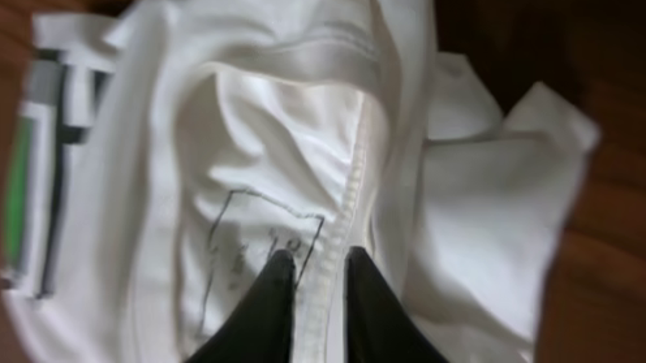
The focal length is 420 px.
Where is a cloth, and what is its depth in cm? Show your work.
Position in the image: (255, 120)
Edges: (20, 129), (595, 129)
Apparent size = 595 − 20 = 575 px
Physical size ≈ 23.7 cm
Depth = focal length × physical size ÷ apparent size = 420 × 23.7 ÷ 575 = 17.3 cm
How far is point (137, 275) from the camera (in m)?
0.171
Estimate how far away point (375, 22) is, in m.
0.151
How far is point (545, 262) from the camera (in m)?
0.146
